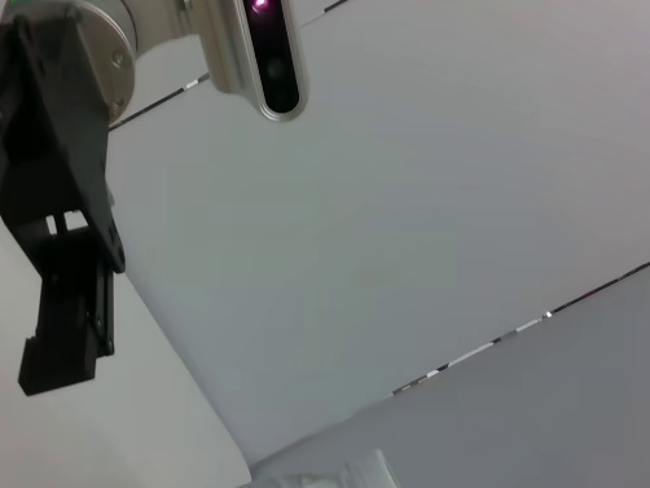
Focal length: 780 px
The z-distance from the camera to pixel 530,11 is 78 cm.
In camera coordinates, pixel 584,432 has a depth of 69 cm.
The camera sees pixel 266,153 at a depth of 79 cm.
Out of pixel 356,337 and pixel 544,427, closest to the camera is pixel 544,427.
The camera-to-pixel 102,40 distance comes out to 31 cm.
